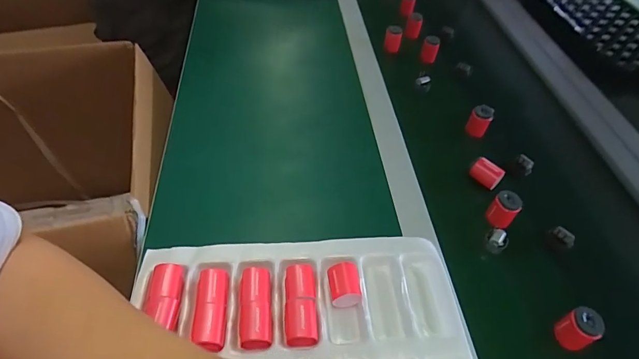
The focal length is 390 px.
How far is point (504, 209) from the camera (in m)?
0.479
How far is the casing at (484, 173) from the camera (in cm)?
53.7
